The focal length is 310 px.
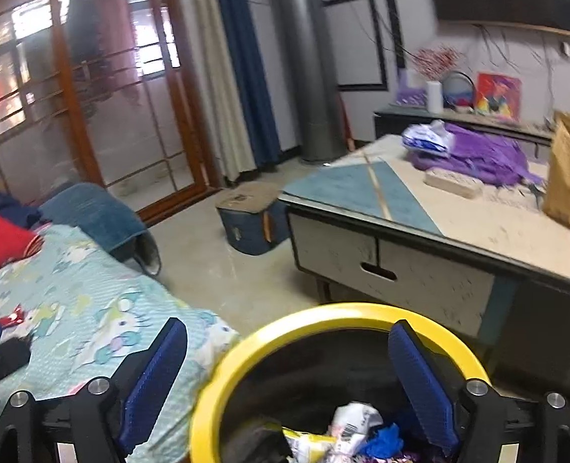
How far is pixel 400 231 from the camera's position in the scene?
0.612 m

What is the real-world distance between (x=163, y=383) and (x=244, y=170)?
2.128m

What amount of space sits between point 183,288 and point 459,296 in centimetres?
108.6

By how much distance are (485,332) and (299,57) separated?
2081 mm

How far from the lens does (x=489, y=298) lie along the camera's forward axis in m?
0.522

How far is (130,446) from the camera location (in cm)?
5.9

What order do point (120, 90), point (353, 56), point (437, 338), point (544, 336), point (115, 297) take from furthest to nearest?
point (353, 56) > point (120, 90) > point (544, 336) > point (115, 297) > point (437, 338)

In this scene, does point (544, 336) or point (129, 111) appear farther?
point (129, 111)

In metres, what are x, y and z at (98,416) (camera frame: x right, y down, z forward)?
(-0.049, 0.048, 0.059)

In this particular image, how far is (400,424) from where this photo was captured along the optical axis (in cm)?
34.8

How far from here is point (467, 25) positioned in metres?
1.325

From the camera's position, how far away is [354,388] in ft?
1.159

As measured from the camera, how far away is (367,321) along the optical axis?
313 millimetres

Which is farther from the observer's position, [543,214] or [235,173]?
[235,173]

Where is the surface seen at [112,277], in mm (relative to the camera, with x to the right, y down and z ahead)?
(-233, 60, 364)

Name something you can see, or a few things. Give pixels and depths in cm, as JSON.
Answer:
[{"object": "low table", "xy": [441, 237], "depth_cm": 55.3}, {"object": "purple cloth", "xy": [481, 154], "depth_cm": 75.9}]

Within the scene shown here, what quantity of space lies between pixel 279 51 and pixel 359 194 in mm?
1943

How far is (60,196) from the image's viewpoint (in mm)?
1284
